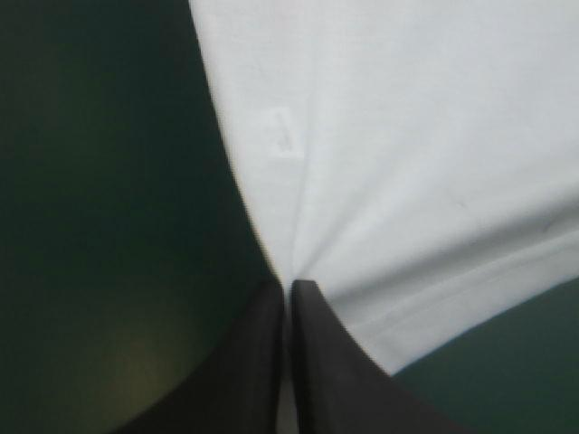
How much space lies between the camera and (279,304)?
101 millimetres

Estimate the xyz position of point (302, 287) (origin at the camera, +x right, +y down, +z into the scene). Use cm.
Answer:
(0.4, 2.3, 11.0)

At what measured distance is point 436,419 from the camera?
2.40 inches

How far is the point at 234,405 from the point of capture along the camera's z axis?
2.54 inches

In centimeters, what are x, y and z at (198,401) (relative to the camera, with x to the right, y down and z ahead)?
(-1.3, 3.0, 6.6)

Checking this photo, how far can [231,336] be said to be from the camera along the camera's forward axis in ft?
0.281

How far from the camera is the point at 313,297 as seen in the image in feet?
0.340

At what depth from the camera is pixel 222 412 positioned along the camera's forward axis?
6.3cm

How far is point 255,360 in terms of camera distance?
0.259 feet

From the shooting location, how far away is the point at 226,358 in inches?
3.13

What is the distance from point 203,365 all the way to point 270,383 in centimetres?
1.3

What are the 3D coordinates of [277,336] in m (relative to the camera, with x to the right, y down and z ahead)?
(-0.002, 0.030, 0.096)

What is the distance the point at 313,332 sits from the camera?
0.088 metres
